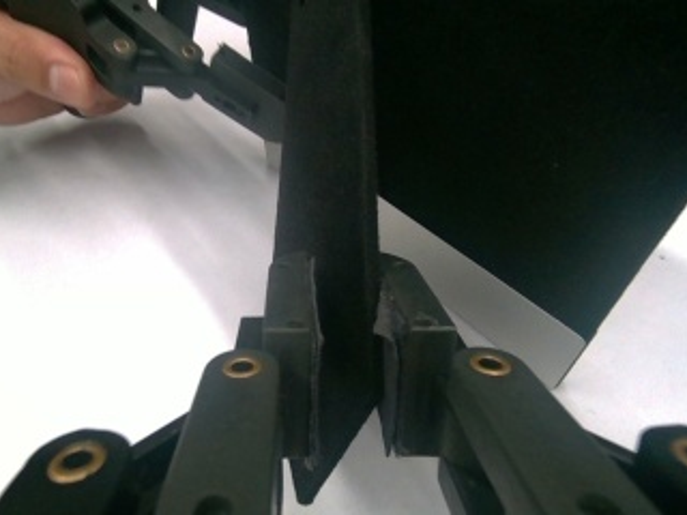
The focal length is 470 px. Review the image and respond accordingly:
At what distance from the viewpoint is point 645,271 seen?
0.583ft

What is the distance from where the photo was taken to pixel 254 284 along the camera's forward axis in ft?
0.597

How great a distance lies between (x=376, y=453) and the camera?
5.56 inches

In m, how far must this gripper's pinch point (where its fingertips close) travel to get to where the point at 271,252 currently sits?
0.084

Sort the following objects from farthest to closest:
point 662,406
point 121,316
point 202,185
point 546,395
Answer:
1. point 202,185
2. point 121,316
3. point 662,406
4. point 546,395

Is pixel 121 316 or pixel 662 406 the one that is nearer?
pixel 662 406

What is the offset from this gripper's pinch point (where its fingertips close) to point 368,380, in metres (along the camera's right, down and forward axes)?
(0.006, 0.015, -0.030)

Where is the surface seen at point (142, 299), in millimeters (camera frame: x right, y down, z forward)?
(-81, 17, 180)

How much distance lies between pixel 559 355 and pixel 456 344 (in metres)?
0.091

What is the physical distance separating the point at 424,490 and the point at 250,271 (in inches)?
3.94

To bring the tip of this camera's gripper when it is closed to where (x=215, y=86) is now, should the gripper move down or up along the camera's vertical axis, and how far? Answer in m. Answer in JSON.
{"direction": "up", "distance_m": 0.072}

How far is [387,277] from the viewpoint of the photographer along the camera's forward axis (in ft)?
0.295

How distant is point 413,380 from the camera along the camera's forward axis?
0.075m

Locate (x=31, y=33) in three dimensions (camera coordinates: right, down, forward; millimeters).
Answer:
(-113, -81, 157)

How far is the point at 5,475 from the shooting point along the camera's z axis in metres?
0.139

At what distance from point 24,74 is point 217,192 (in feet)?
0.291

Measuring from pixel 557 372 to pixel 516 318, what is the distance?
2.0cm

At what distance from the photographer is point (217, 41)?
315 millimetres

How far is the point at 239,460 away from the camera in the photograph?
51 mm

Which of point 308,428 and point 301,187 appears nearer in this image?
point 308,428

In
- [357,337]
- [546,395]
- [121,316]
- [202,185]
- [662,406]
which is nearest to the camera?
[546,395]

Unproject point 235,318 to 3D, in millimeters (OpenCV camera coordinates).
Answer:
(-41, 23, 173)

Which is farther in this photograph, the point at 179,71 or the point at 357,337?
the point at 179,71

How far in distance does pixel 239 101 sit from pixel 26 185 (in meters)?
0.138

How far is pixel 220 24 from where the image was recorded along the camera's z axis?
330 millimetres

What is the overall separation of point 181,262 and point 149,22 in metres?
0.092

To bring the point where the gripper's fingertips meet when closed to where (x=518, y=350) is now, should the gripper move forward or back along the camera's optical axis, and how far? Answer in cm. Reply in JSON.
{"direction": "forward", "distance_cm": 4.6}
